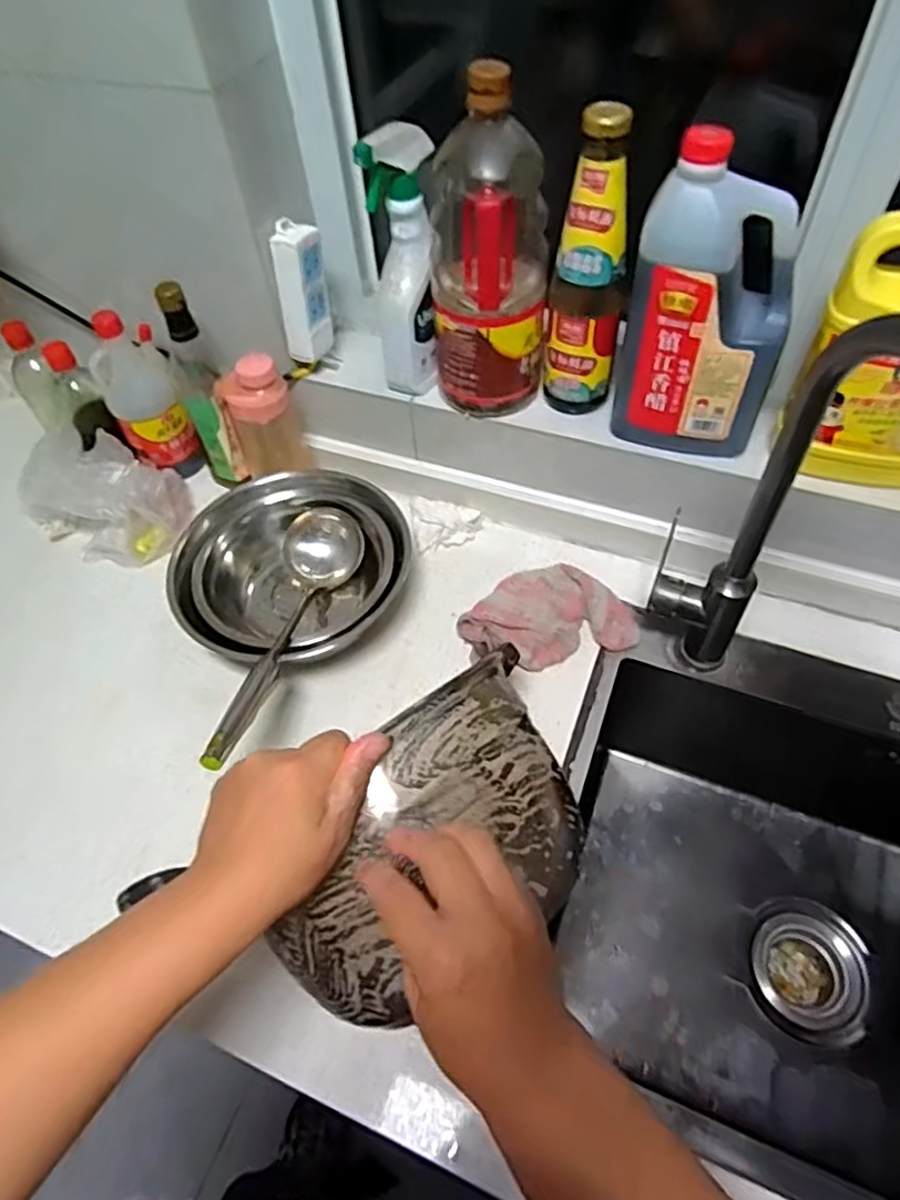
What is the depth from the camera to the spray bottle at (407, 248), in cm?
66.4
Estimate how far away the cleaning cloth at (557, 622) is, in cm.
71.4
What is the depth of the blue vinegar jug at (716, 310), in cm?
58.8
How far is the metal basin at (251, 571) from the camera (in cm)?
72.5
